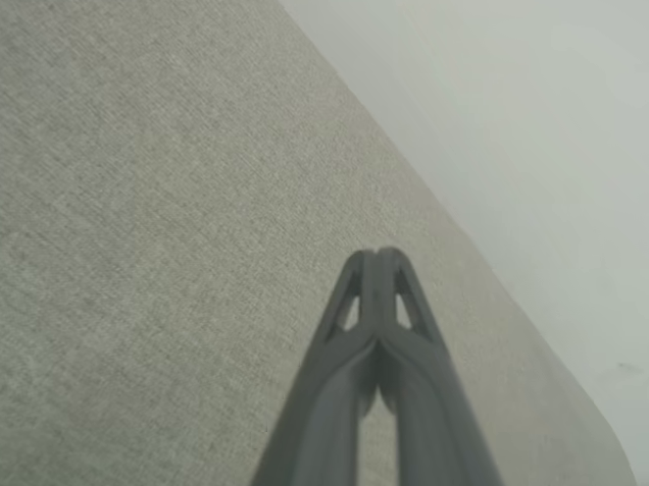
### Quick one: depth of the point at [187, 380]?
19.1 centimetres

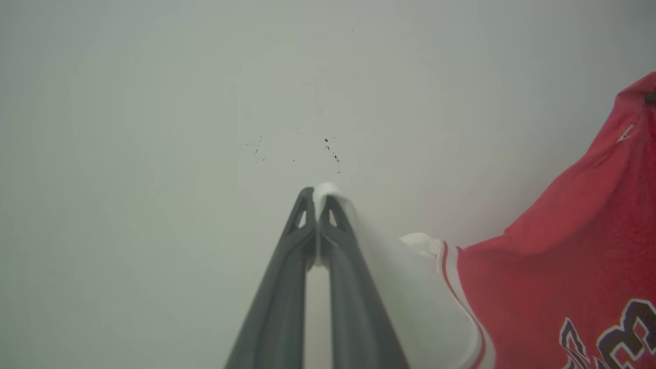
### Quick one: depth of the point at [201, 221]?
34.5 centimetres

